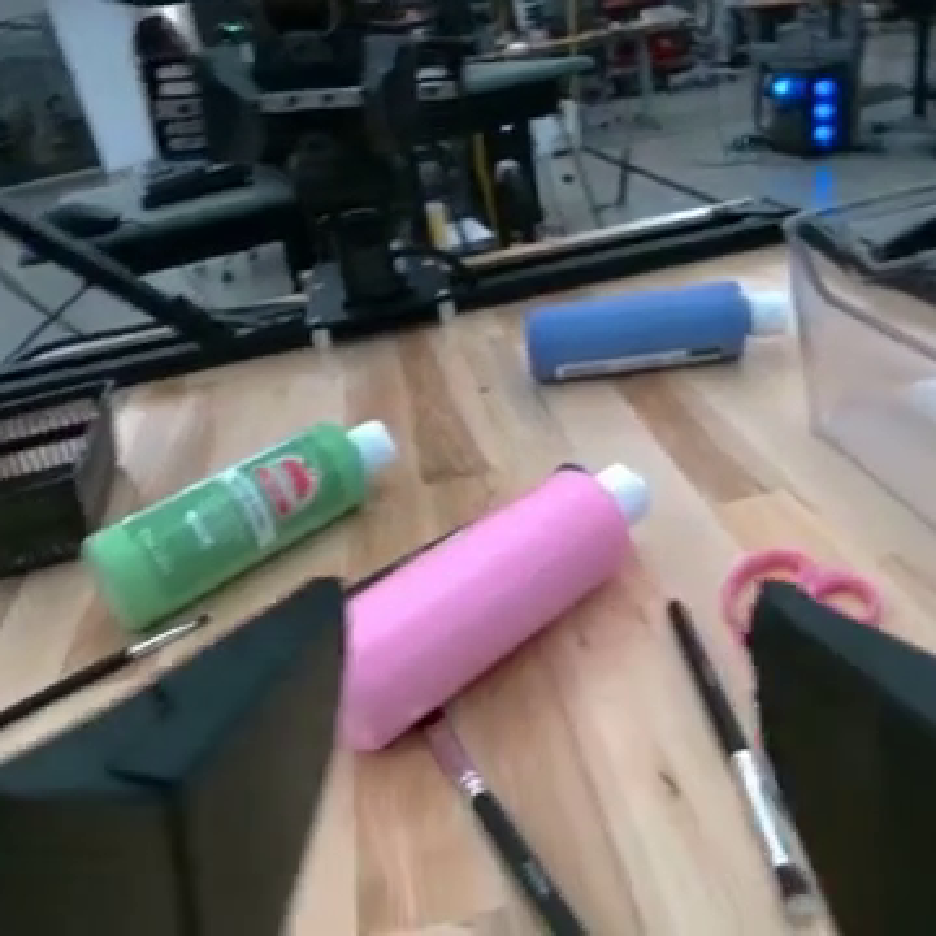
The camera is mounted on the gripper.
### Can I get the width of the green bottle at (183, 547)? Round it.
approx. 4 centimeters

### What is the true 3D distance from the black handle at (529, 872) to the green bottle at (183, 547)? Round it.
approx. 22 centimeters

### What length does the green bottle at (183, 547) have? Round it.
approx. 16 centimeters

